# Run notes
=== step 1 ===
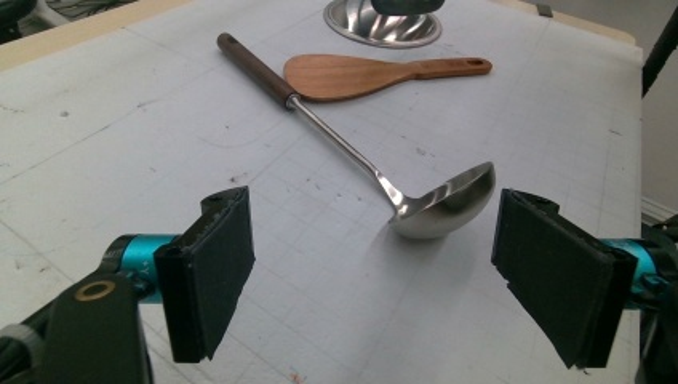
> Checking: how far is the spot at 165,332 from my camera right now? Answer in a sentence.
The spot at 165,332 has a depth from the camera of 17cm.
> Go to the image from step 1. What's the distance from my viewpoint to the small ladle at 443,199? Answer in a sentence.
The small ladle at 443,199 has a depth from the camera of 20cm.
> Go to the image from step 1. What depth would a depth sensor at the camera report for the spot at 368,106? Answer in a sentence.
The spot at 368,106 lies at roughly 32cm from the camera.
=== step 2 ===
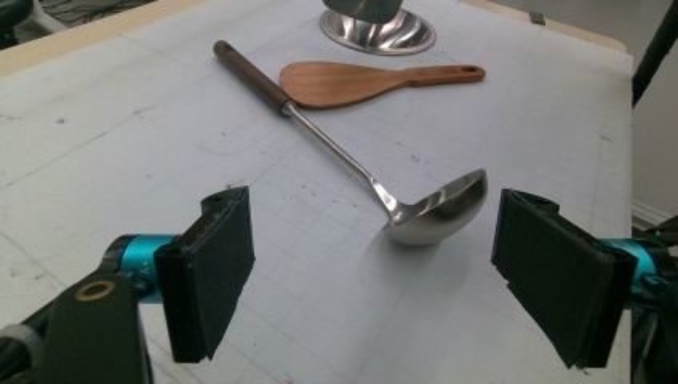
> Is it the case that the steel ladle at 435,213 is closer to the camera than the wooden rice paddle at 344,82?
yes
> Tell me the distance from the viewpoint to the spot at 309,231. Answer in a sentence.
The spot at 309,231 sits 23cm from the camera.
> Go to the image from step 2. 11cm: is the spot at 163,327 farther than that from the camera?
yes
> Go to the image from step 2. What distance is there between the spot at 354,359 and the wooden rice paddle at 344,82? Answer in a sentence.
The actual distance between the spot at 354,359 and the wooden rice paddle at 344,82 is close to 25cm.
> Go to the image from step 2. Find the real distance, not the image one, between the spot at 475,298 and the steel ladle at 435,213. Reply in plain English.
Straight-line distance, the spot at 475,298 to the steel ladle at 435,213: 6cm.
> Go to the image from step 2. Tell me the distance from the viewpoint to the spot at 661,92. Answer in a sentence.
The image puts the spot at 661,92 at a depth of 99cm.
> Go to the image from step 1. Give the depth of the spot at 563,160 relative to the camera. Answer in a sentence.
The spot at 563,160 appears at a camera distance of 29cm.
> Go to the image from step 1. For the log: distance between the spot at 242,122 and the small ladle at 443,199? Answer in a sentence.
The distance from the spot at 242,122 to the small ladle at 443,199 is 18cm.
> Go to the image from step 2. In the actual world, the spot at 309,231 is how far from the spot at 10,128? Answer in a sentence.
The segment joining the spot at 309,231 and the spot at 10,128 has a length of 25cm.
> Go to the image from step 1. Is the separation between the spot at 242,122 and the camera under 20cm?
no
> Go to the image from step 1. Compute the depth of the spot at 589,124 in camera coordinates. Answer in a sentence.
The z-distance from the camera to the spot at 589,124 is 33cm.
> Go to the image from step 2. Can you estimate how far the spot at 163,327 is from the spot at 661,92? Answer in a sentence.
As the crow flies, the spot at 661,92 to the spot at 163,327 is 135cm.
